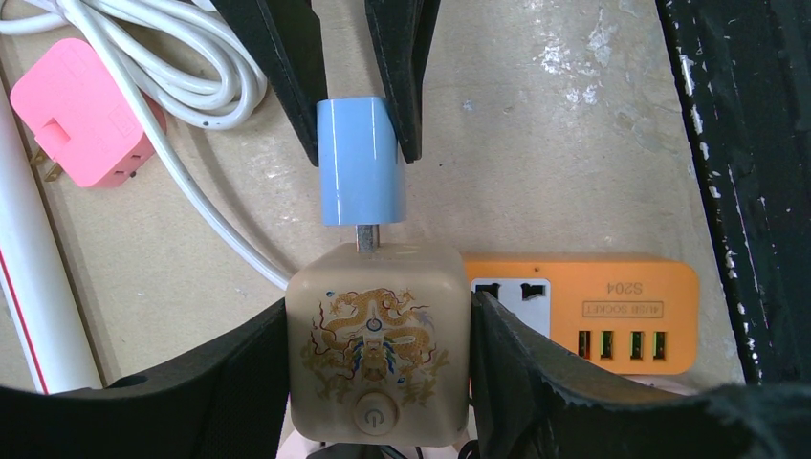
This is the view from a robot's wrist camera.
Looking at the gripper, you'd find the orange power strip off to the right in this shot.
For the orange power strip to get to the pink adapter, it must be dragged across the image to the left.
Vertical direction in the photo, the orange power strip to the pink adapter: up.
